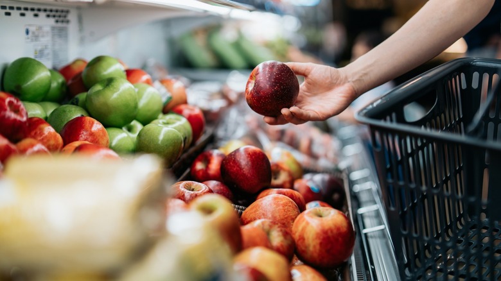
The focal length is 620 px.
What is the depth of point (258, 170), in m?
0.925
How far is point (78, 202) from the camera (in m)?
0.554
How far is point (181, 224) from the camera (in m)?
0.583
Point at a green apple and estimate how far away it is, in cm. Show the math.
Pixel: (112, 102)
Endpoints: (87, 93), (137, 110)
Apparent span = √((137 - 87)² + (110 - 93)²) = 53 px
Actual span ≈ 7.7 cm
Depth = focal length × actual span / apparent span = 620 × 7.7 / 53 = 90.1 cm
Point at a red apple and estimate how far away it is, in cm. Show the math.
Pixel: (323, 237)
Endpoints: (297, 217), (349, 256)
Apparent span = √((349 - 297)² + (256 - 217)²) = 65 px
Actual span ≈ 7.9 cm
Depth = focal length × actual span / apparent span = 620 × 7.9 / 65 = 75.4 cm
